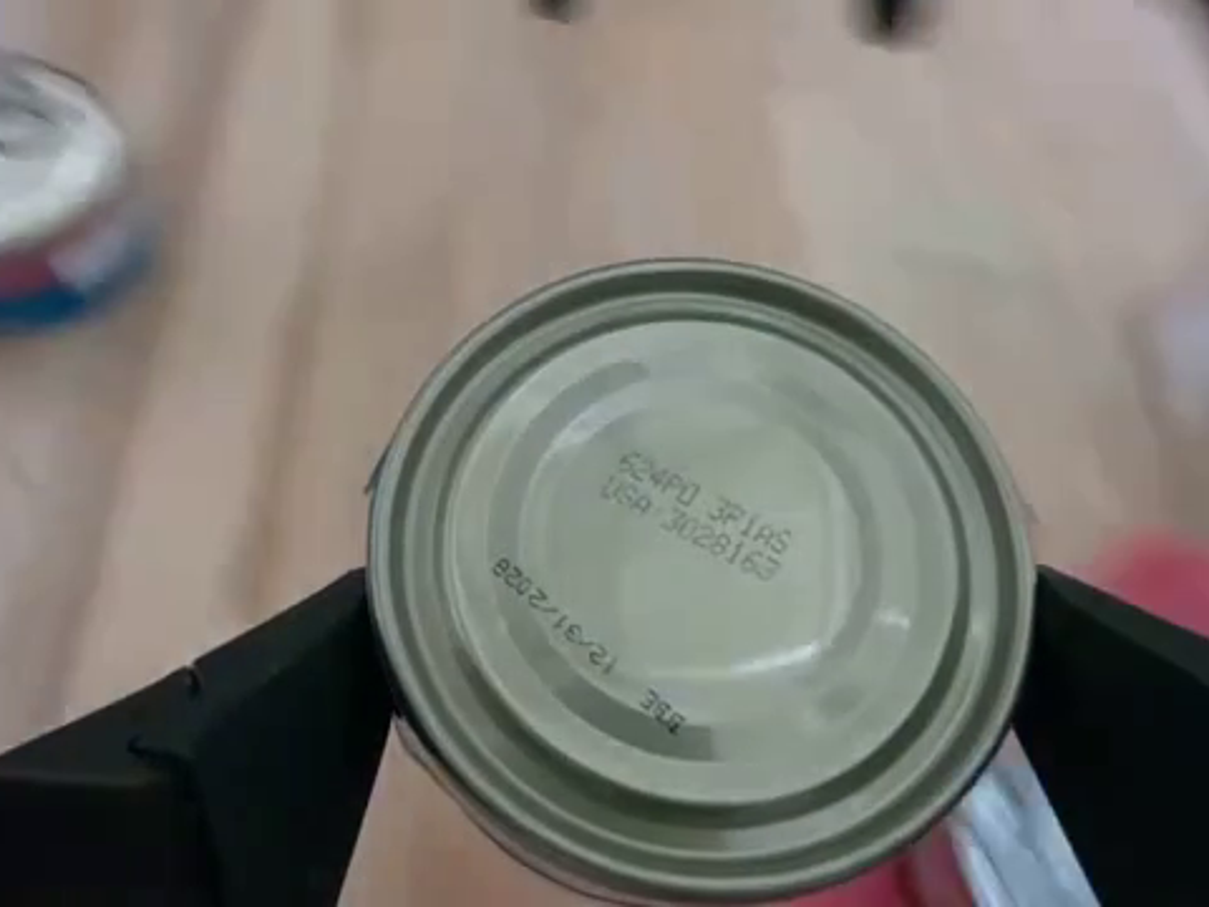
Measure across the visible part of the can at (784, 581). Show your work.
True size ≈ 7.4 cm
Edge pixels: (368, 581), (1033, 581)
Size in pixels = 1033 − 368 = 665 px
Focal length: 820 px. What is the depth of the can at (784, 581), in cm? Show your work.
Depth = focal length × true size ÷ size in pixels = 820 × 7.4 ÷ 665 = 9.1 cm
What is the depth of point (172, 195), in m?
0.295
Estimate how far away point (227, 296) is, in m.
0.279
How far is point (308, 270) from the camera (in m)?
0.289
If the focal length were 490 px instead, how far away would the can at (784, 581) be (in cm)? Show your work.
Depth = focal length × true size ÷ size in pixels = 490 × 7.4 ÷ 665 = 5.5 cm
